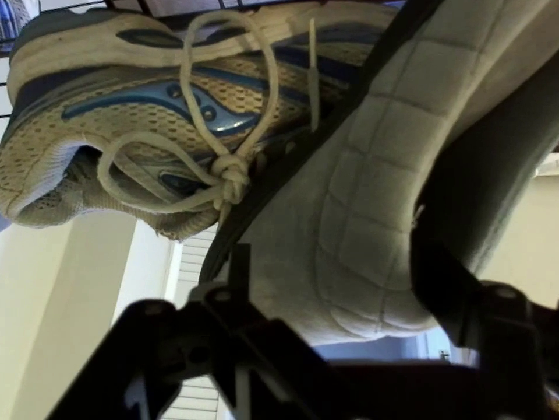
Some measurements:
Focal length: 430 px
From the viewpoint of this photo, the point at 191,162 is 7.7 inches away.
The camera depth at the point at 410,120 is 5.4 inches.
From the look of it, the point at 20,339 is 43.0 inches from the camera.
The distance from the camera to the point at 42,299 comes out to 45.9 inches.
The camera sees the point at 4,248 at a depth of 42.2 inches.
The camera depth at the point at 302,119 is 8.0 inches.
